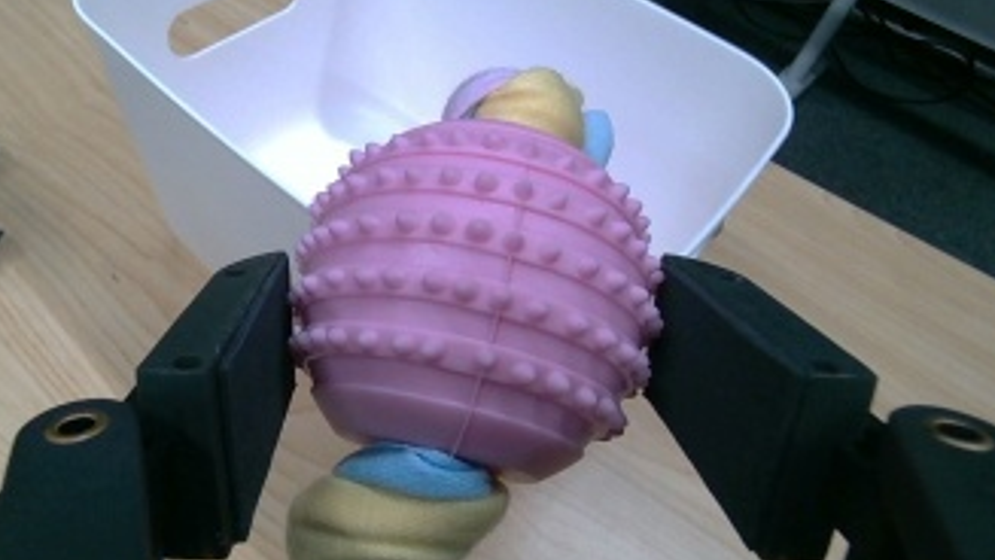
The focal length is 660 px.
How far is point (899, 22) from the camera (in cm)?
174.9
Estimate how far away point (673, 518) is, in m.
0.304
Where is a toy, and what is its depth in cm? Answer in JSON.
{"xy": [479, 321], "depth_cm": 7.1}
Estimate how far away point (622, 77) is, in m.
0.308
